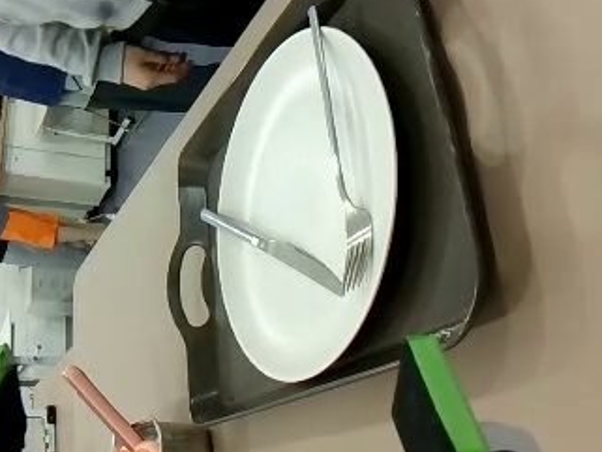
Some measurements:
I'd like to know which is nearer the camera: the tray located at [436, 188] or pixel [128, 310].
The tray located at [436, 188].

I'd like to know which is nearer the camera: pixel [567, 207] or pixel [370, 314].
Pixel [567, 207].

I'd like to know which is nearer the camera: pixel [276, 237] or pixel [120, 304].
Pixel [276, 237].

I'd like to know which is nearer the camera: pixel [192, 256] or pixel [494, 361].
Pixel [494, 361].

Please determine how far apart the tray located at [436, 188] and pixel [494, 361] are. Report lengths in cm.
10.5 cm.

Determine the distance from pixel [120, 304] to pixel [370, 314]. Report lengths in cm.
62.9 cm.

